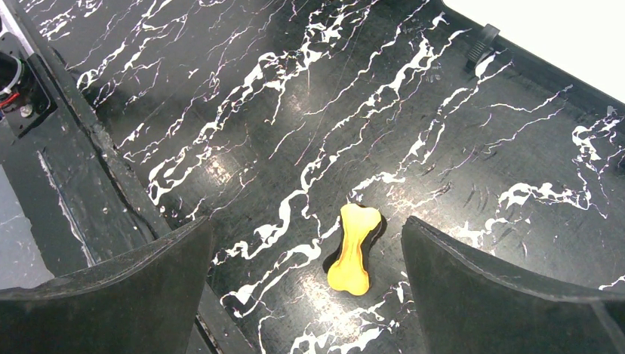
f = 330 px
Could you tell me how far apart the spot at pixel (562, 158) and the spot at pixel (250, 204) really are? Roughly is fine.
11 inches
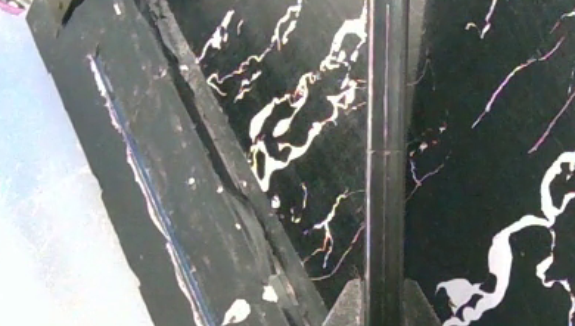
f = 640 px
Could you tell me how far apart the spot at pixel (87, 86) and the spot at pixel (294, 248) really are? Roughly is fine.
10 inches
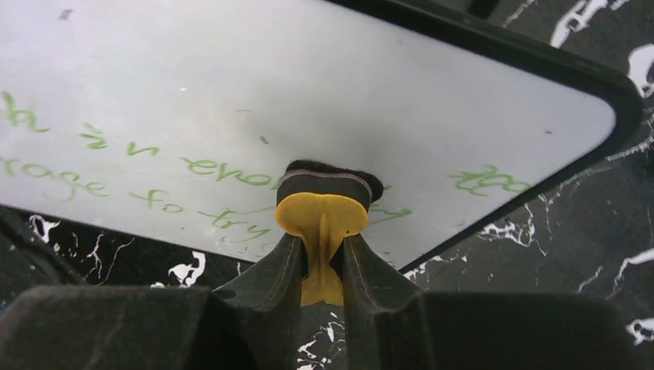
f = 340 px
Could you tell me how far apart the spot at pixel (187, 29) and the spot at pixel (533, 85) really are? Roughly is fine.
4 inches
